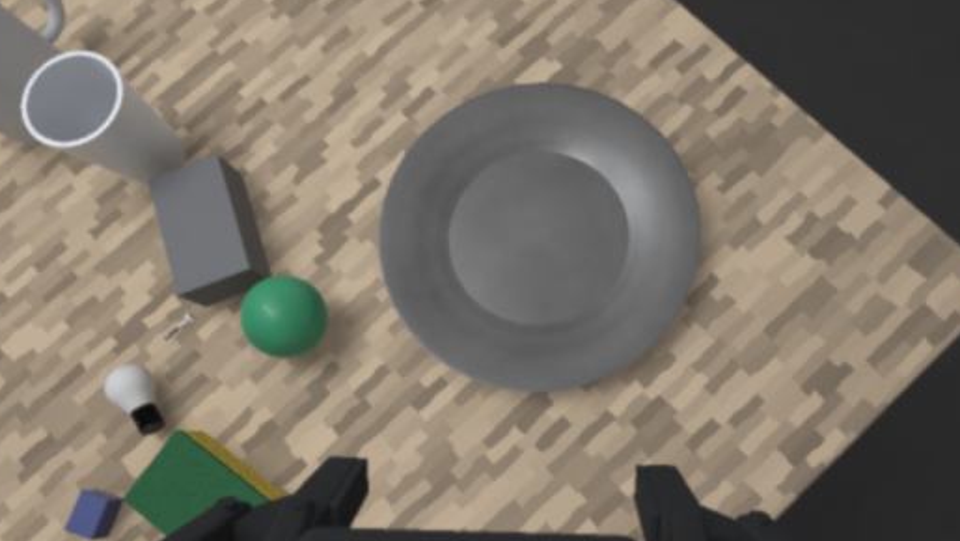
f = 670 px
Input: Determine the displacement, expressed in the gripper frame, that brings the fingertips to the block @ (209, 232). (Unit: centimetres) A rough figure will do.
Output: 22 left, 3 up and 30 forward
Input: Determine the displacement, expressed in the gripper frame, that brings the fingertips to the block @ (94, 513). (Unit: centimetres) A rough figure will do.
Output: 29 left, 15 down and 25 forward
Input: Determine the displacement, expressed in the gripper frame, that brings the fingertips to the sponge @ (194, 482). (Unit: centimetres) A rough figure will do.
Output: 22 left, 12 down and 24 forward
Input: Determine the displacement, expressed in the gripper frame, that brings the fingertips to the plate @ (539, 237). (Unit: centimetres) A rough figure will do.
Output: 1 right, 3 up and 32 forward
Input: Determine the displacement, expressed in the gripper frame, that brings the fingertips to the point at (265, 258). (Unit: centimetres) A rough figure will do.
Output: 20 left, 1 up and 33 forward
